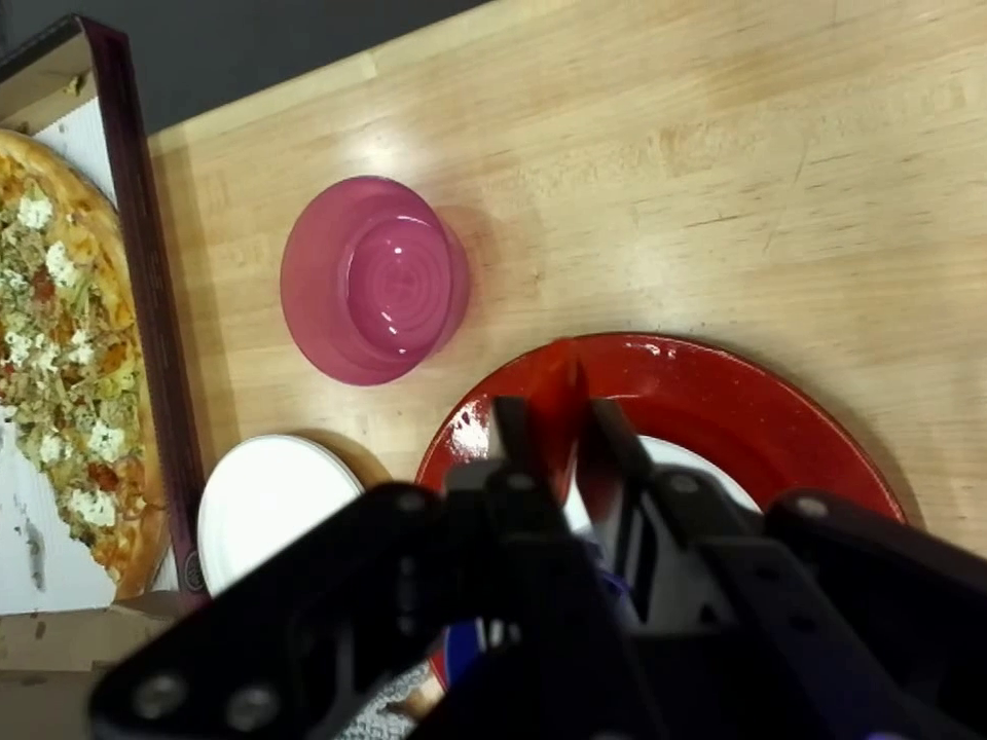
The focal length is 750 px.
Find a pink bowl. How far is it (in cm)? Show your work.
Position in the image: (376, 273)
Edge pixels: (307, 206), (427, 356)
Span in the image = sqrt((427 - 307)**2 + (356 - 206)**2) = 192 px
True span ~ 11.3 cm
Distance from the camera = focal length * true span / span in the image = 750 * 11.3 / 192 = 44.1 cm
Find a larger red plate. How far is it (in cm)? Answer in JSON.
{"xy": [700, 399], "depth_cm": 36.8}
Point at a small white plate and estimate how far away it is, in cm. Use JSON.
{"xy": [281, 484], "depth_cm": 51.7}
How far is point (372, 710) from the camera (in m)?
0.484
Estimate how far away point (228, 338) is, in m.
0.548
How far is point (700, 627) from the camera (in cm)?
10.3
